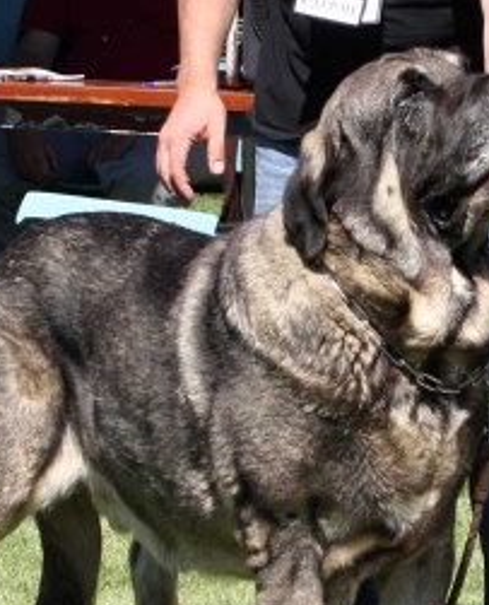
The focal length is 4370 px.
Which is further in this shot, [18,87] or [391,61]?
[18,87]

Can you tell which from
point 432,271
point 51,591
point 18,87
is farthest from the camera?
point 18,87

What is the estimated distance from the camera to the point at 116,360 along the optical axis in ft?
28.4

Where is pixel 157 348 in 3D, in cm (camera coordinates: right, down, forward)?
(-17, 9, 848)

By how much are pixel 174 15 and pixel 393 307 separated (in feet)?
25.0

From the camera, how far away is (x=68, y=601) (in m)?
9.43

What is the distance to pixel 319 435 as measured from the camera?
7.90m

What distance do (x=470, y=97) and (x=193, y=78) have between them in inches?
52.7

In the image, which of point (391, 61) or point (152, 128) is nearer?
point (391, 61)

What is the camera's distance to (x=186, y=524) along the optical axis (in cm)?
848

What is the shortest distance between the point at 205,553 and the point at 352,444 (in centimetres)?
72

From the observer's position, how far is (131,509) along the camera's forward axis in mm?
8787

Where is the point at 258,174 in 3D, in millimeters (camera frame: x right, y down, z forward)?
(29, -256, 8761)

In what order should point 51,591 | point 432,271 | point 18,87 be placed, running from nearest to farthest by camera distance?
point 432,271, point 51,591, point 18,87

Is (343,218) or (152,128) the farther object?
(152,128)

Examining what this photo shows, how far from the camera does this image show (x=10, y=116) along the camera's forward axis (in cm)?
1294

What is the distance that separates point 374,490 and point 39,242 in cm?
140

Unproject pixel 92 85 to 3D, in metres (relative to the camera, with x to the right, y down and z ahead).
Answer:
(-0.45, -0.64, 12.93)

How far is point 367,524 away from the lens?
7.97m

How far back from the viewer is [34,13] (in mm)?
15546

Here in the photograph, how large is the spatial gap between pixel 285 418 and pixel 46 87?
5.02m

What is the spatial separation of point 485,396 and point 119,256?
1109mm

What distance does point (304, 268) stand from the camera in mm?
7912
